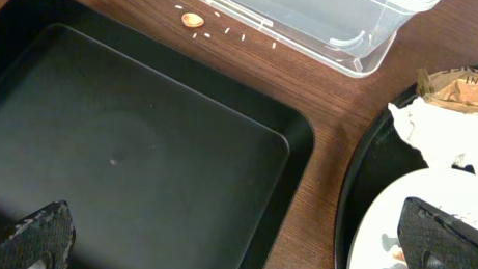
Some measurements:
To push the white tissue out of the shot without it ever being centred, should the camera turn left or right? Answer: left
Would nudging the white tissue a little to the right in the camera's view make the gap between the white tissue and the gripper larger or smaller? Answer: larger
